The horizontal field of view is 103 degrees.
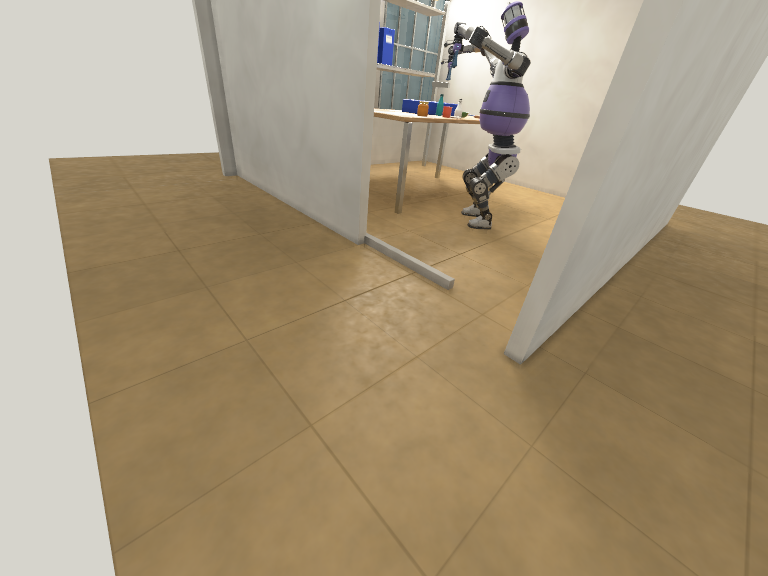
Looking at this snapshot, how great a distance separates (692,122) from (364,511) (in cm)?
220.7

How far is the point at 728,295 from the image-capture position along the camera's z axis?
2.025m

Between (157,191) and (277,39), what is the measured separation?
5.430ft

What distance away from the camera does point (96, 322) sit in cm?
129.7

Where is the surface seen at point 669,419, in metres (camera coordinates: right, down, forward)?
(1.040, 0.479, 1.135)

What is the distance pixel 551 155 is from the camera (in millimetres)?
3908

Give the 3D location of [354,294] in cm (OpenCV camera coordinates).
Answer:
(-15.6, 3.4, 164.7)

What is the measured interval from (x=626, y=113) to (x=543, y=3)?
13.134 ft

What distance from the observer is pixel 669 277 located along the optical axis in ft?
7.152

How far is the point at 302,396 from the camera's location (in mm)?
1079

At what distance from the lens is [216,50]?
286.2 centimetres

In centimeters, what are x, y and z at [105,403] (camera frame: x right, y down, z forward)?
(-88.6, 36.7, 99.1)

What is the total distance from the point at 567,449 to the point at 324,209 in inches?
80.33

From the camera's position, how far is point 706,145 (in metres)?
2.465

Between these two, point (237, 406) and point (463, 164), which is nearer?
point (237, 406)

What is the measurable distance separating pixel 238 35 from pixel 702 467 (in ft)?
12.246

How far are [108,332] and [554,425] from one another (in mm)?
1731

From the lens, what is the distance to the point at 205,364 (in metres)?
1.160

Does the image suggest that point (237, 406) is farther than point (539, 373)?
No

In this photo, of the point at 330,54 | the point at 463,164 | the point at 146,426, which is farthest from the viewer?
the point at 463,164

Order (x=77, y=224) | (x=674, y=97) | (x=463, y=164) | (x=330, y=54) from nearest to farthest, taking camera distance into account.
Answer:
(x=674, y=97), (x=330, y=54), (x=77, y=224), (x=463, y=164)

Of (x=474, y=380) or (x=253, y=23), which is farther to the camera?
(x=253, y=23)

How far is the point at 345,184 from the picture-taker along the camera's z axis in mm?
2075
